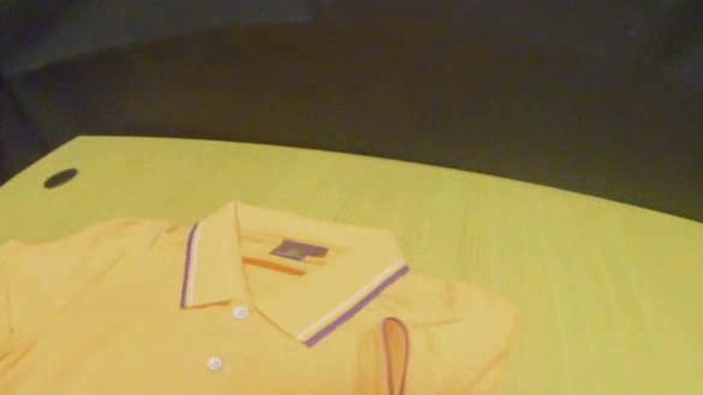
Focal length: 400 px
the depth at the surface at (x=377, y=185) (inches)? Just the number.
Answer: 15.1
Is the camera more than 4 inches away from the surface at (x=298, y=306)? Return a boolean.
Answer: True
which of the surface at (x=286, y=108) and the surface at (x=660, y=259) does the camera see from farther away
Answer: surface at (x=286, y=108)
How far is the surface at (x=118, y=232) from me, looking through this camera (inches)? Just the number.
Answer: 11.7
Find the distance between the surface at (x=344, y=142) and the camera. Measure in inches. Just the number.
Answer: 17.3
For this image, is the surface at (x=423, y=78) less than 7.4 inches away from the camera? Return a boolean.
Answer: False
